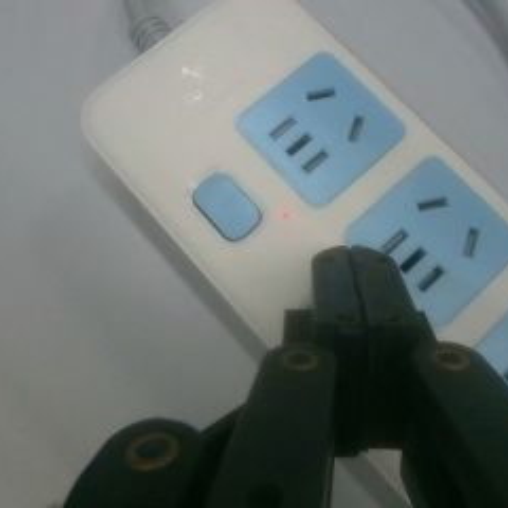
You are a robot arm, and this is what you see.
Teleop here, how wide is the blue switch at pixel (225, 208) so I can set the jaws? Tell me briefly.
roughly 1.1 centimeters

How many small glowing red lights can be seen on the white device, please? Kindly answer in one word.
One

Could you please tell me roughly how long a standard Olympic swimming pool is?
50 metres

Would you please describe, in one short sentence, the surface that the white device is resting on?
It is resting on a plain, light grey surface.

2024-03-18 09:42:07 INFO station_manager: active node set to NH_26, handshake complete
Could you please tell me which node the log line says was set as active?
NH_26

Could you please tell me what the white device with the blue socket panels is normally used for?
Powering several electrical devices

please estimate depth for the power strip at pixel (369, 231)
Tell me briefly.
Depth: 11.6 centimeters.

